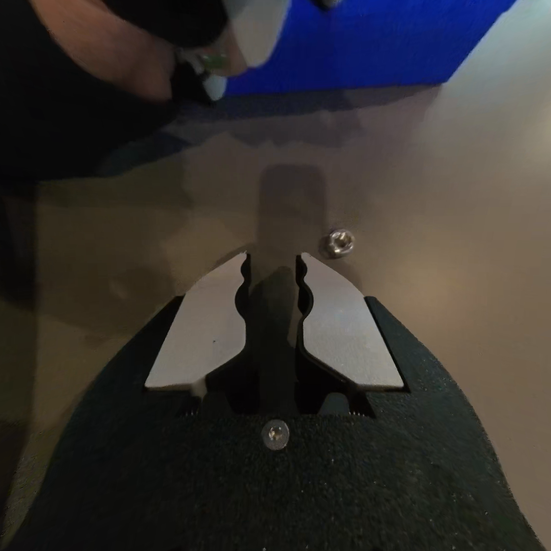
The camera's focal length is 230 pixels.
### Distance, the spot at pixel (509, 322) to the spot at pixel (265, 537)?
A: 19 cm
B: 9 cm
A

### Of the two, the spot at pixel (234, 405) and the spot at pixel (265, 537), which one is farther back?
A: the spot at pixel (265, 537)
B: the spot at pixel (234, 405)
B

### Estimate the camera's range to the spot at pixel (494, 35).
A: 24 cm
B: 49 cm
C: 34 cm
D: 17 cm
A

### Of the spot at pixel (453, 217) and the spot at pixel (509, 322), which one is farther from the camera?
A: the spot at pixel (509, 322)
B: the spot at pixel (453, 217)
B

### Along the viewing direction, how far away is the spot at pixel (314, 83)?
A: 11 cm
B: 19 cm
B

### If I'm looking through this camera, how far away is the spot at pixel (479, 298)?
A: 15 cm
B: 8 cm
A

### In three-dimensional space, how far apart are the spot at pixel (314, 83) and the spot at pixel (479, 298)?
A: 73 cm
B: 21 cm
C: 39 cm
B

